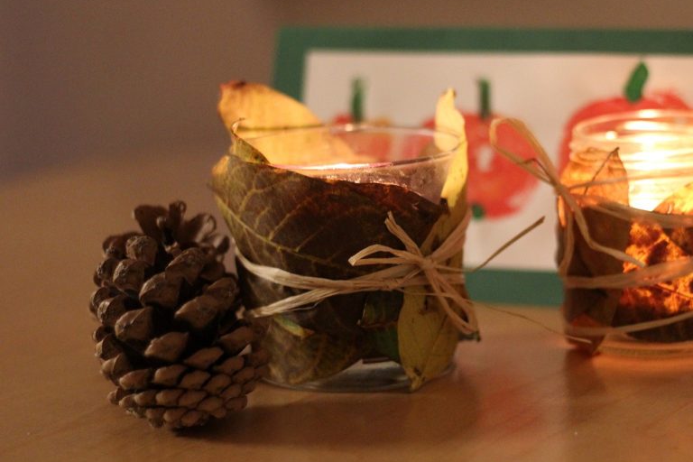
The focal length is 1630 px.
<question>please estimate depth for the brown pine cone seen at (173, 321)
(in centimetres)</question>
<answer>49.5 centimetres.</answer>
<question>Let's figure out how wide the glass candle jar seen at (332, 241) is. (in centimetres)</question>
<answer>It's about 8.6 centimetres across.</answer>
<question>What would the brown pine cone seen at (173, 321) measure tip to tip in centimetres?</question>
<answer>I'd put the brown pine cone seen at (173, 321) at 6.9 centimetres.</answer>
